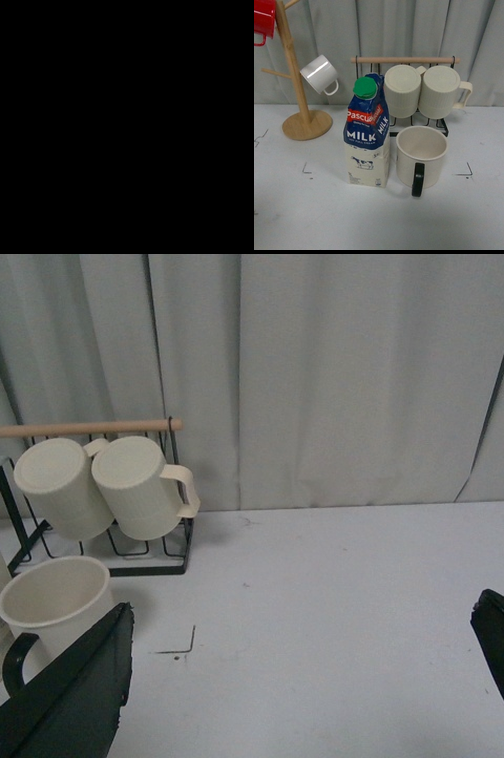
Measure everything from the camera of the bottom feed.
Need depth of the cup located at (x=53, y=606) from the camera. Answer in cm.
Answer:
roughly 41.2 centimeters
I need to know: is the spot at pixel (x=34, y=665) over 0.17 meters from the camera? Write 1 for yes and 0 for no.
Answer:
1
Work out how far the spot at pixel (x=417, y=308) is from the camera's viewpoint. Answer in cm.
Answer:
roughly 46.8 centimeters
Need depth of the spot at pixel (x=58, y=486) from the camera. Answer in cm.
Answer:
roughly 41.5 centimeters
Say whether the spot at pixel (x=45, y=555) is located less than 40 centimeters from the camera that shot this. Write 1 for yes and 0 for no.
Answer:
0
